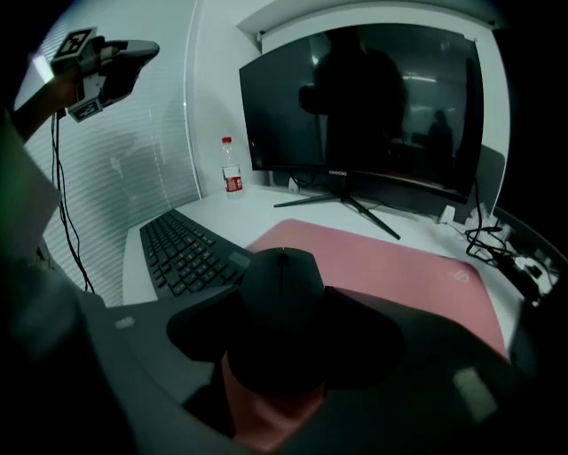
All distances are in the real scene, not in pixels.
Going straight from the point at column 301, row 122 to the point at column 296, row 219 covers 238 millimeters.
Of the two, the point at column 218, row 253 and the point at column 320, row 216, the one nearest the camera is the point at column 218, row 253.
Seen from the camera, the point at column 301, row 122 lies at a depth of 278 millimeters.
